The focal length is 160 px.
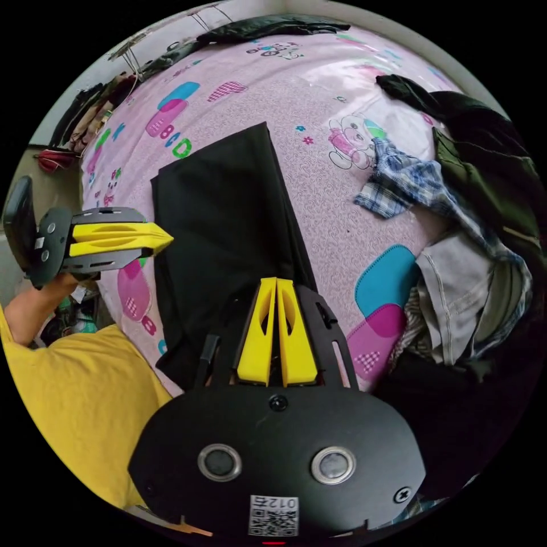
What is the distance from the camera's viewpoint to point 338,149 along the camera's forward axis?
0.629 feet

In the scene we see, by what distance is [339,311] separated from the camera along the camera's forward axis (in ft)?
0.745

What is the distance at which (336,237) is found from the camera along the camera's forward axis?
0.702 feet

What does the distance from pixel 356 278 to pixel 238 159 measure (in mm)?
243

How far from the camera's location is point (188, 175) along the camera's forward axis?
20.0 centimetres

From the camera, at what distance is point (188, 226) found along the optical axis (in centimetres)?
21.1

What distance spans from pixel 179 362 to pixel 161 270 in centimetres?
16.8

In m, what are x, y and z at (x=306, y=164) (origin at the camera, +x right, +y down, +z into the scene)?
(0.049, -0.175, 0.203)

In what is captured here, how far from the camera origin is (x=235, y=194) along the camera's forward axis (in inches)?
7.69

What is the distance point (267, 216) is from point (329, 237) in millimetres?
93

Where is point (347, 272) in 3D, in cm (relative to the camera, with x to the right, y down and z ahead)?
(10.7, -1.1, 21.8)

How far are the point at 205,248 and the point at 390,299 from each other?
0.967ft

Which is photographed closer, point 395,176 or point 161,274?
point 395,176

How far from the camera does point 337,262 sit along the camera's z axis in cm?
21.9

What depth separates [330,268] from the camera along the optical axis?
22.1 centimetres

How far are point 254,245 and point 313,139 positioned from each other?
20.2 cm

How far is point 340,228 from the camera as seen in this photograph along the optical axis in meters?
0.211

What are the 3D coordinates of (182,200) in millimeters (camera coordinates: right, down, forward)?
(-145, -124, 206)

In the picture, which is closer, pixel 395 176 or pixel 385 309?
pixel 395 176

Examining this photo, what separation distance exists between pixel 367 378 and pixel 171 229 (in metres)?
0.428
